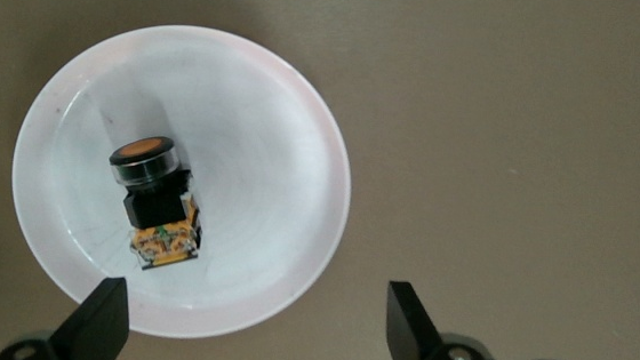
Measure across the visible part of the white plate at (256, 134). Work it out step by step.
Real span ≈ 18.6 cm
Opposite edges: (32, 105), (331, 255)
Apparent span = √((331 − 32)² + (255 − 105)²) = 335 px
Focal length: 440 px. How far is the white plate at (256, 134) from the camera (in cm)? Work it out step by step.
Depth = focal length × real span ÷ apparent span = 440 × 18.6 ÷ 335 = 24.4 cm
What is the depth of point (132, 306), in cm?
26.5
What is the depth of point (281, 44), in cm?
24.9
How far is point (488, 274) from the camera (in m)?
0.30
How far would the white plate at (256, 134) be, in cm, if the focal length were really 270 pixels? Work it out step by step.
Depth = focal length × real span ÷ apparent span = 270 × 18.6 ÷ 335 = 15.0 cm
